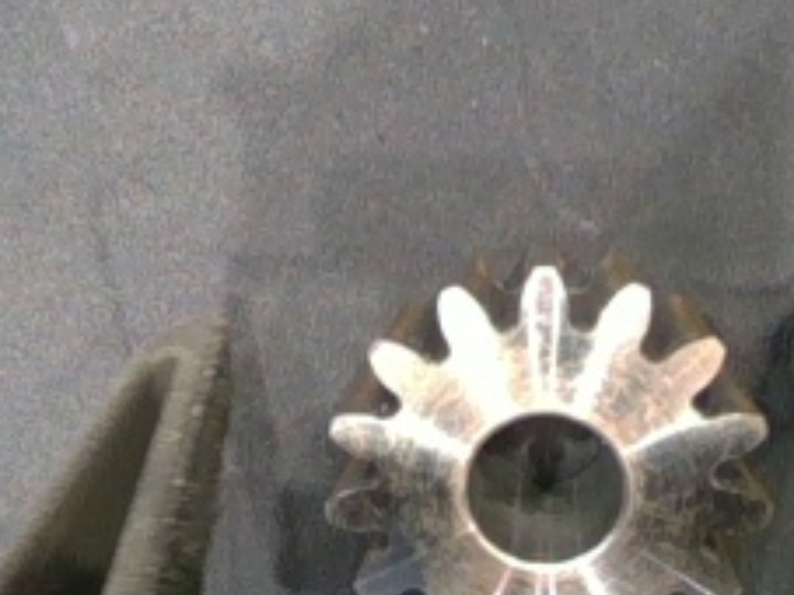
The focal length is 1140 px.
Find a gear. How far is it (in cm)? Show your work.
Pixel: (554, 491)
Endpoints: (348, 474), (746, 474)
Size in the image = 746 − 348 = 398 px
Physical size ≈ 3.9 cm
Distance from the camera = focal length × physical size / size in the image = 1140 × 3.9 / 398 = 11.2 cm
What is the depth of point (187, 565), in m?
0.093
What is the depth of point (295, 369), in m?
0.131
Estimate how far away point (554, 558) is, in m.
0.113
